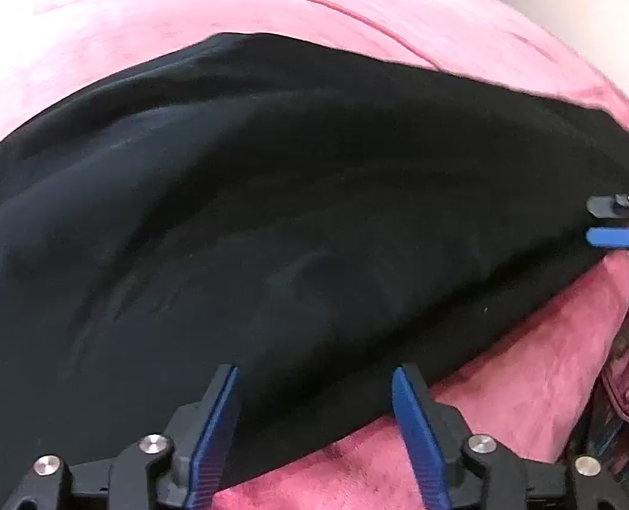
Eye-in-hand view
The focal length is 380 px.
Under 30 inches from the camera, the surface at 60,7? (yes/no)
yes
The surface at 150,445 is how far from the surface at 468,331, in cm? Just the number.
15.3
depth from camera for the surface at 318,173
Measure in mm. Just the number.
190
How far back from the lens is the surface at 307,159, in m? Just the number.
0.188
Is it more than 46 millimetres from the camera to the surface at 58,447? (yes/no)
yes
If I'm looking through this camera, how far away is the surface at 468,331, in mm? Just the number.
174
